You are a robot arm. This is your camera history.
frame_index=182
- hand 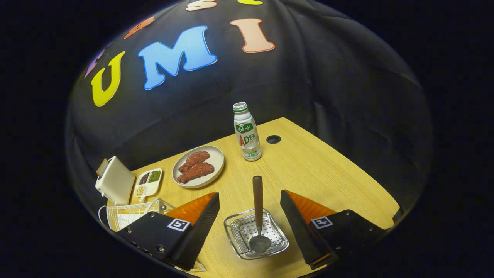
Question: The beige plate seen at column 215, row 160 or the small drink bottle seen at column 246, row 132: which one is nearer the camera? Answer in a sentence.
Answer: The beige plate seen at column 215, row 160 and the small drink bottle seen at column 246, row 132 differ in depth, and the closer of them is the small drink bottle.

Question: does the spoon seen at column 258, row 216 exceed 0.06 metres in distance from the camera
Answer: Yep

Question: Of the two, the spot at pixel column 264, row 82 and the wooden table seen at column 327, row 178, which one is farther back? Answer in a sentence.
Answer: Between the wooden table seen at column 327, row 178 and the spot at pixel column 264, row 82, the one that lies farther from the camera is the spot at pixel column 264, row 82.

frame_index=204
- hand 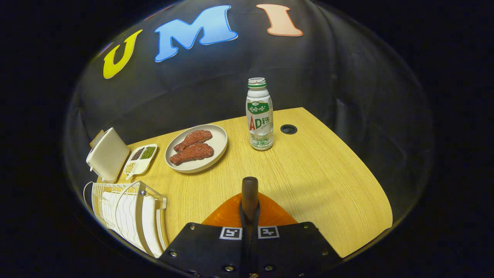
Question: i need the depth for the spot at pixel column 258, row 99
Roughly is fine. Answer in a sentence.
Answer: The estimated depth of the spot at pixel column 258, row 99 from the camera is 0.23 metres.

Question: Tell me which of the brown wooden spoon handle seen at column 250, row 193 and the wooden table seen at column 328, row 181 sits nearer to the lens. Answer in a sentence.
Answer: Checking the brown wooden spoon handle seen at column 250, row 193 against the wooden table seen at column 328, row 181, the one with less depth is the brown wooden spoon handle.

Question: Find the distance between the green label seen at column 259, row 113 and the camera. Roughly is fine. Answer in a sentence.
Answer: The green label seen at column 259, row 113 sits 0.24 metres from the camera.

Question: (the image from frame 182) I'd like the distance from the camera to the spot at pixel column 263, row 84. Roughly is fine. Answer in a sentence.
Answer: The spot at pixel column 263, row 84 has a depth from the camera of 0.52 metres.

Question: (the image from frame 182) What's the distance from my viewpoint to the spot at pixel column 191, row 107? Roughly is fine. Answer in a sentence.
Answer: The spot at pixel column 191, row 107 has a depth from the camera of 0.48 metres.

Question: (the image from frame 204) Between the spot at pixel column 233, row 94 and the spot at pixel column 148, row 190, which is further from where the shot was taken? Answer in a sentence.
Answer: Of the spot at pixel column 148, row 190 and the spot at pixel column 233, row 94, the camera is farther from the spot at pixel column 233, row 94.

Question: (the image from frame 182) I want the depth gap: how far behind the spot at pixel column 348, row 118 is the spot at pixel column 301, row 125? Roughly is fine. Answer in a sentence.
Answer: Relative to the spot at pixel column 348, row 118, the spot at pixel column 301, row 125 is further back by 0.25 metres.

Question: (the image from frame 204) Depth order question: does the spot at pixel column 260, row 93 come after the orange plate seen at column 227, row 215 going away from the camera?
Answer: Yep

